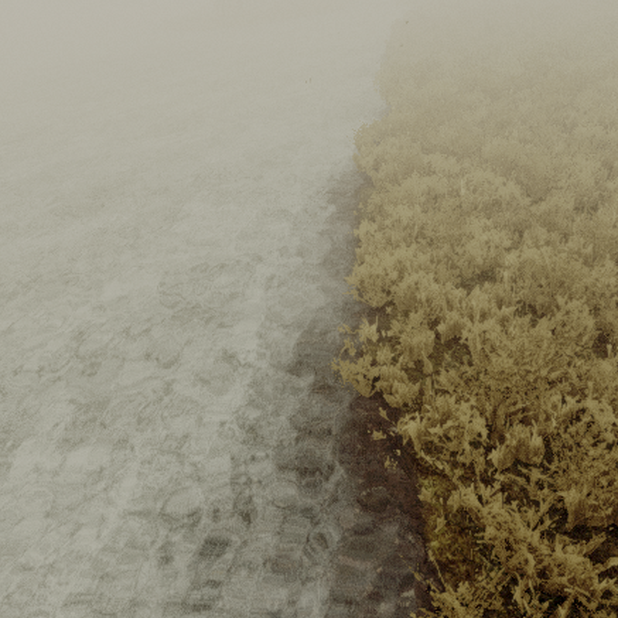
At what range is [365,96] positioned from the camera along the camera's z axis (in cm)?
1339

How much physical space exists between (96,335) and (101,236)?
9.17 feet

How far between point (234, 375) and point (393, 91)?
10124 mm

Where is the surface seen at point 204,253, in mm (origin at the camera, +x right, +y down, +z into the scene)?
(-1570, -832, 6775)

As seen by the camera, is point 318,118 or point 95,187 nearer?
point 95,187

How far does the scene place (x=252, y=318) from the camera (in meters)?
5.43

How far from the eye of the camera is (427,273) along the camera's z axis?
206 inches

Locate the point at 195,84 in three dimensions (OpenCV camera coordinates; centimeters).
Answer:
(-455, -906, 1806)

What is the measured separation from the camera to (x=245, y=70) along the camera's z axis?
19.5 metres

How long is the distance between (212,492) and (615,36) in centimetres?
1820

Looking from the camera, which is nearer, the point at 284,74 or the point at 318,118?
the point at 318,118

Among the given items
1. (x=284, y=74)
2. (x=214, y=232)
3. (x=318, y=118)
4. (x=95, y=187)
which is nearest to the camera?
(x=214, y=232)

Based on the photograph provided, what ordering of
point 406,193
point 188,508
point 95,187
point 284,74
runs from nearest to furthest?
1. point 188,508
2. point 406,193
3. point 95,187
4. point 284,74

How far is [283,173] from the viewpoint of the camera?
359 inches

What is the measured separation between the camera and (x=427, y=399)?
374cm

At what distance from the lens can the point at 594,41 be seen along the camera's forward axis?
1368 cm

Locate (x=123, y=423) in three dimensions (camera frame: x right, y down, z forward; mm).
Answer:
(-1780, 1097, 4362)

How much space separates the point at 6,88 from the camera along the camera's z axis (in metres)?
22.2

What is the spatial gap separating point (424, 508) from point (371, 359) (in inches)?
61.1

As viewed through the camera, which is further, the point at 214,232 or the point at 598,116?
the point at 598,116
